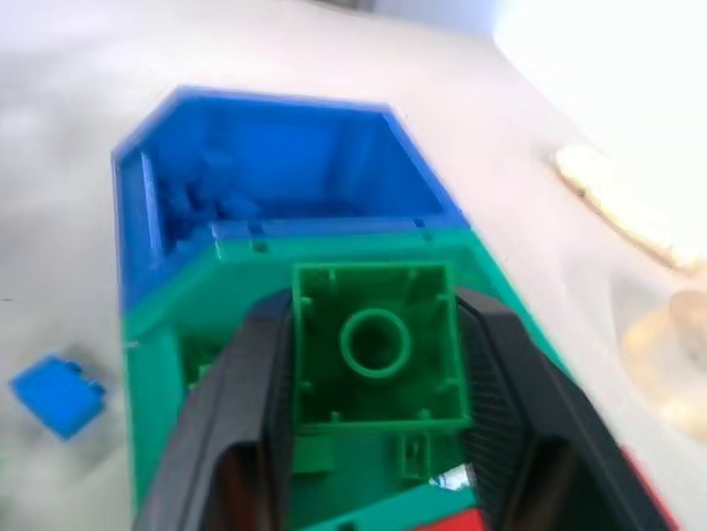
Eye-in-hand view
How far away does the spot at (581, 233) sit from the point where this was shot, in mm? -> about 445 millimeters
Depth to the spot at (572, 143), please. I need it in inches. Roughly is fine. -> about 23 inches
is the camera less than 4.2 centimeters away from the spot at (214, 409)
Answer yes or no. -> no
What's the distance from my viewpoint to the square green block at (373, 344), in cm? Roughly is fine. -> about 9 centimeters
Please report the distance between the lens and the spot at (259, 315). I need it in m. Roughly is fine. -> about 0.08 meters
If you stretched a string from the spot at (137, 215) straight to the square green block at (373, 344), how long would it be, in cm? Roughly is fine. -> about 18 centimeters
